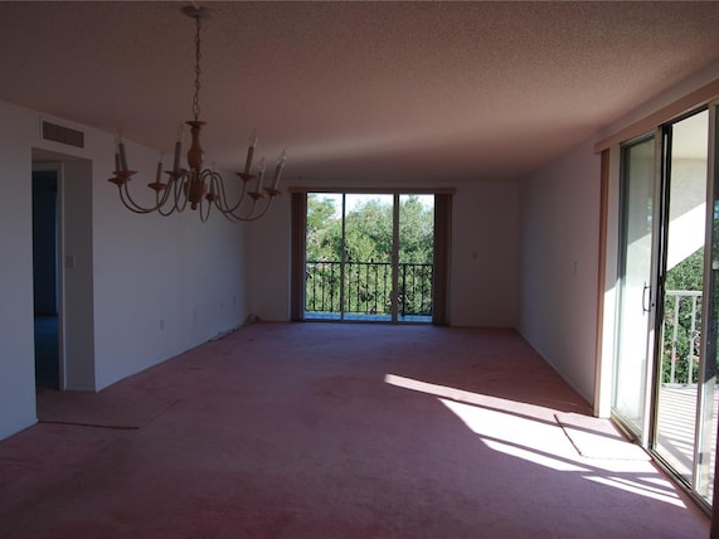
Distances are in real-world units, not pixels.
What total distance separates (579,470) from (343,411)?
1684mm

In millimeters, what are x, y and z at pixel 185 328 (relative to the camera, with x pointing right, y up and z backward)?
(-1944, -655, -6112)

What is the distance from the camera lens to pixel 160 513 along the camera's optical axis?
99.9 inches

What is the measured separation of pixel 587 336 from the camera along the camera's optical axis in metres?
4.32

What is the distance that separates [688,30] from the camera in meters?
2.13

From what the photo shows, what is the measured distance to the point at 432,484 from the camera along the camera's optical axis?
2.86m

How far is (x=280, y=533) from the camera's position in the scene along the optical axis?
93.6 inches

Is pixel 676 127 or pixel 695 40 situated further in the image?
pixel 676 127

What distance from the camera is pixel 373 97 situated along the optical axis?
3251 millimetres

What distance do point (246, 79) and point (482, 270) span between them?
569 centimetres

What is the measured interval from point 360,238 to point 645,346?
5.19 metres

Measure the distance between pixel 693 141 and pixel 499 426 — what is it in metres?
2.16

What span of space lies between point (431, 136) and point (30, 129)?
9.52ft

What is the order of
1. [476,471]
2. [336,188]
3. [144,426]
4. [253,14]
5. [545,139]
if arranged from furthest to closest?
[336,188]
[545,139]
[144,426]
[476,471]
[253,14]

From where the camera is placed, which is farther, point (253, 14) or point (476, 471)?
point (476, 471)

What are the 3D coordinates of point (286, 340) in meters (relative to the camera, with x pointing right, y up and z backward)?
(-0.90, -0.88, -6.75)

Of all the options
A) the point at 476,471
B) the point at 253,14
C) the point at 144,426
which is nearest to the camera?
the point at 253,14

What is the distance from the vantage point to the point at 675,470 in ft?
9.80

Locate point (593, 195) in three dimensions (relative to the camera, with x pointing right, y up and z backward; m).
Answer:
(1.83, 0.58, -4.22)

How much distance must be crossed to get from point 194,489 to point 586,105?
3.17 metres

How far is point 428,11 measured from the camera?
2.00m

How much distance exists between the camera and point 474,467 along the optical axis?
121 inches

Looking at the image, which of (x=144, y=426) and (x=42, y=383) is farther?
(x=42, y=383)
